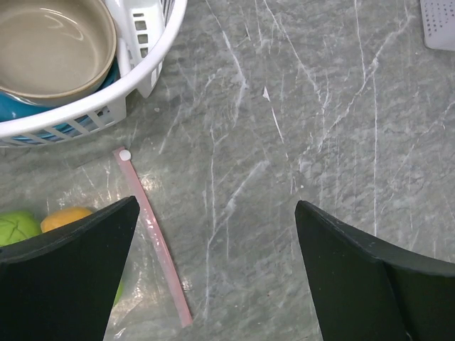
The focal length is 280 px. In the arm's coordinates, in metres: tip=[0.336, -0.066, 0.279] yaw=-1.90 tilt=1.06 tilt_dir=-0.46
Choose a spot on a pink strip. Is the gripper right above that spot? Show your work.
Pink strip: pixel (126, 167)
Where the gripper would land: (182, 213)
Offset right in the picture ≈ -0.081 m
Offset up in the picture ≈ 0.063 m
Picture right, in the arm's axes = (cos(yaw), sin(yaw)) = (cos(-1.90), sin(-1.90)) = (-0.323, -0.946)
Picture up, in the arm's axes = (-sin(yaw), cos(yaw)) = (0.946, -0.323)
Move = offset right × picture right + offset up × picture up = -0.081 × (-0.323, -0.946) + 0.063 × (0.946, -0.323) = (0.086, 0.056) m
New position = tip + move = (0.336, -0.066) + (0.086, 0.056) = (0.422, -0.010) m
Distance to move = √(0.086² + 0.056²) = 0.103 m
Lined up (within 0.02 m)? 0.103 ≥ 0.02, so no
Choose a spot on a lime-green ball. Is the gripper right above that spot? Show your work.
Lime-green ball: pixel (19, 226)
Where the gripper would land: (182, 213)
Offset right in the picture ≈ -0.185 m
Offset up in the picture ≈ -0.020 m
Picture right, in the arm's axes = (cos(yaw), sin(yaw)) = (cos(-1.90), sin(-1.90)) = (-0.323, -0.946)
Picture up, in the arm's axes = (-sin(yaw), cos(yaw)) = (0.946, -0.323)
Move = offset right × picture right + offset up × picture up = -0.185 × (-0.323, -0.946) + (-0.020) × (0.946, -0.323) = (0.041, 0.181) m
New position = tip + move = (0.336, -0.066) + (0.041, 0.181) = (0.377, 0.115) m
Distance to move = √(0.041² + 0.181²) = 0.186 m
Lined up (within 0.02 m)? 0.186 ≥ 0.02, so no
